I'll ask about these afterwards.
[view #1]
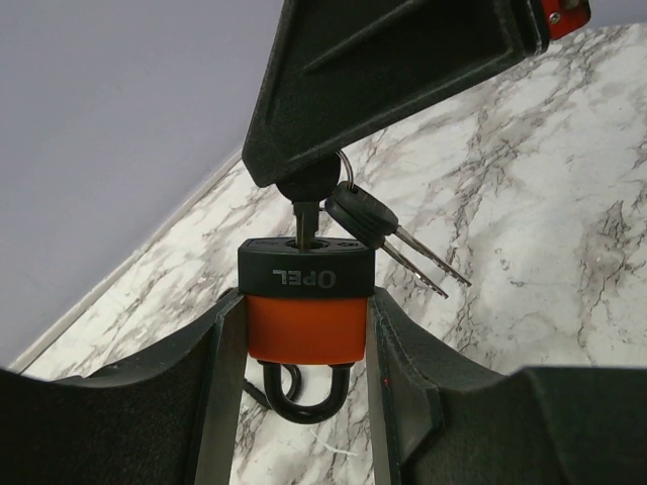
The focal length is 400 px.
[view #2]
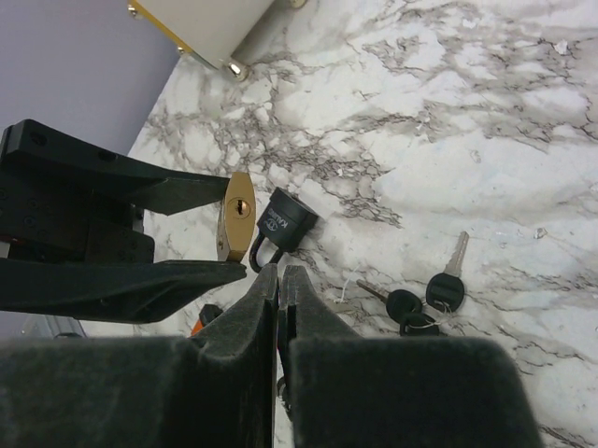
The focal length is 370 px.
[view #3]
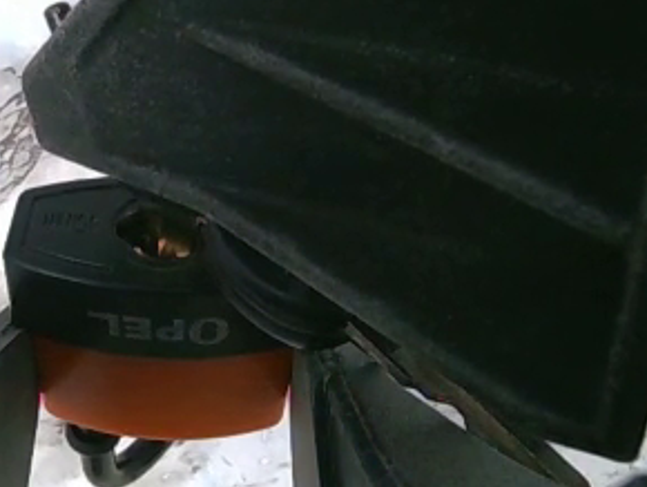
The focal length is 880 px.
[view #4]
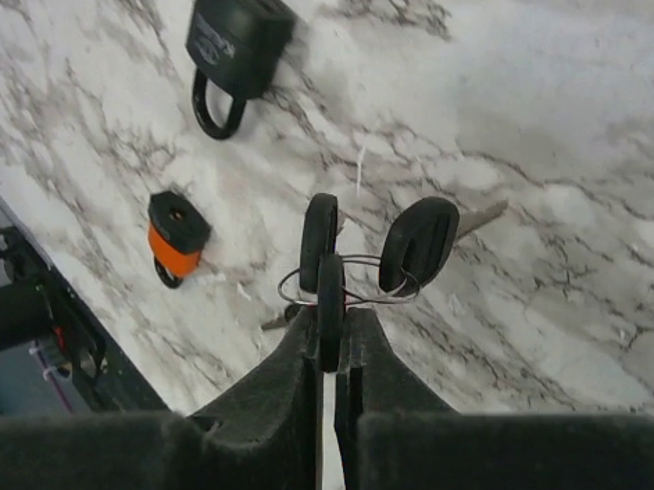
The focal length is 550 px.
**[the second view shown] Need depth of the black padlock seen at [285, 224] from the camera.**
Roughly 362 millimeters.

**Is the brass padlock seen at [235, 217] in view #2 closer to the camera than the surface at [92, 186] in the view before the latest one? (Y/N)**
N.

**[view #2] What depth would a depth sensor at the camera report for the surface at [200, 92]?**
Roughly 584 millimeters.

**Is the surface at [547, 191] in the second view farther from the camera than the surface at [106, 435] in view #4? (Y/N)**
Y.

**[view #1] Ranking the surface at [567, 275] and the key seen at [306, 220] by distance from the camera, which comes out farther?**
The surface at [567, 275].

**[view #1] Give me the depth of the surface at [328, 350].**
Roughly 132 millimeters.

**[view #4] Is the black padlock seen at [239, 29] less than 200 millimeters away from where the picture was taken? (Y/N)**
N.

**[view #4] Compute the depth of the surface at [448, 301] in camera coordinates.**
Roughly 252 millimeters.

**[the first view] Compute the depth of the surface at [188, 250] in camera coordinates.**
Roughly 511 millimeters.

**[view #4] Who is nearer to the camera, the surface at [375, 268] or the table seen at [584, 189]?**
The table seen at [584, 189].

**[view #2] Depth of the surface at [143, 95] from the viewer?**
Roughly 683 millimeters.

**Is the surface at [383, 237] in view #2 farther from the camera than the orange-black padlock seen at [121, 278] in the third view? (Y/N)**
Y.

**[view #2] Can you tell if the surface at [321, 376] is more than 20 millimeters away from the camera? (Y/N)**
Y.

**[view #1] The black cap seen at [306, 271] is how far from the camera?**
Roughly 125 millimeters.

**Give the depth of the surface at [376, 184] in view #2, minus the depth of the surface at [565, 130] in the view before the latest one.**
278 millimeters.

